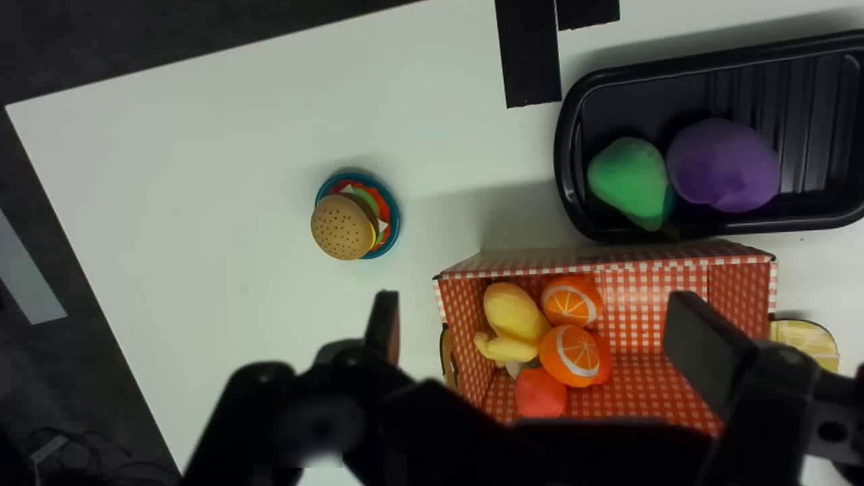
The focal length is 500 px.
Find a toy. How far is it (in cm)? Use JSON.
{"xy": [571, 301], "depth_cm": 47.3}
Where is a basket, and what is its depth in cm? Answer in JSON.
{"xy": [676, 262], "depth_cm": 38.2}
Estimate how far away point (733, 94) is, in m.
0.416
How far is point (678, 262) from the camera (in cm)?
38.2
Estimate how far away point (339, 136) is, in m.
0.521
